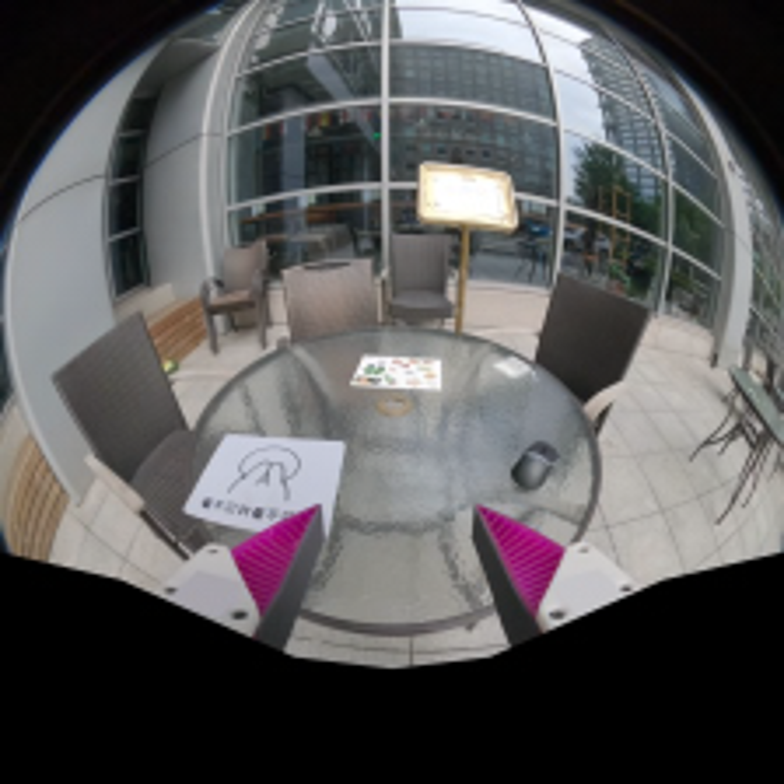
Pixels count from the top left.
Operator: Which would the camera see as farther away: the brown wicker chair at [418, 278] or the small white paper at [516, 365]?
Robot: the brown wicker chair
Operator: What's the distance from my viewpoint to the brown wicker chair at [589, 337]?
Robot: 45.1 inches
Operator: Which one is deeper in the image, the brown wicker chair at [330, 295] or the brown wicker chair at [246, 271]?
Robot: the brown wicker chair at [246, 271]
